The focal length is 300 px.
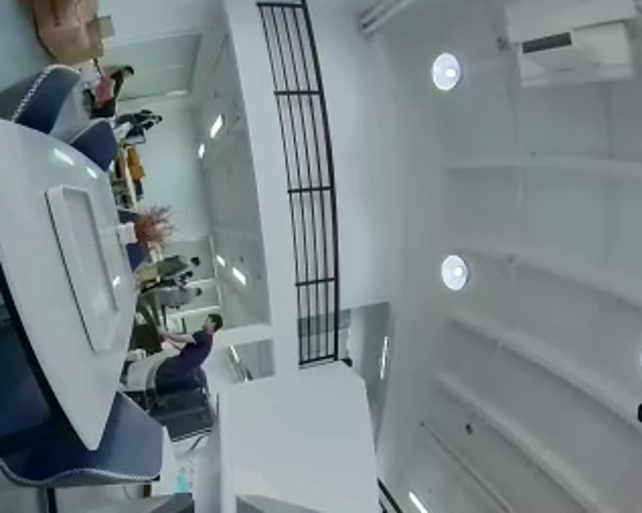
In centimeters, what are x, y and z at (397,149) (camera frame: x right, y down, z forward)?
(130.7, -177.4, 543.8)

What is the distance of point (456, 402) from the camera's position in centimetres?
531.9

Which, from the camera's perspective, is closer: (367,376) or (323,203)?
(323,203)

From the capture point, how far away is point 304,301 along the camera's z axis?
520.7 centimetres

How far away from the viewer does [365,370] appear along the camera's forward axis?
247.37 inches

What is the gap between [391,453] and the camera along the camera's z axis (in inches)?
241.74

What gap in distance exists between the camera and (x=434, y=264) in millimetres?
5790

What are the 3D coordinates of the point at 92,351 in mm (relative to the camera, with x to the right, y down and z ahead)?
(-484, 189, 510)

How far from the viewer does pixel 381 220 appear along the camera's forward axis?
5525 millimetres

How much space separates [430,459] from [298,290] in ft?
14.262

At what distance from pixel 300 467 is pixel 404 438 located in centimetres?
407.7

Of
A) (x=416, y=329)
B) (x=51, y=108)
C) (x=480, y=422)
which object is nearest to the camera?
(x=51, y=108)

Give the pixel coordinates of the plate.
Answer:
[215,471]

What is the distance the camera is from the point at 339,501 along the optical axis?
104.15 inches

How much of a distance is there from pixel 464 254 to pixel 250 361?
13.668ft

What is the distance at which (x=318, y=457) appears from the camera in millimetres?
3167

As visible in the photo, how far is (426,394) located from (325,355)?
2.334 metres

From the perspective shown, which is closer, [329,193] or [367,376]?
[329,193]
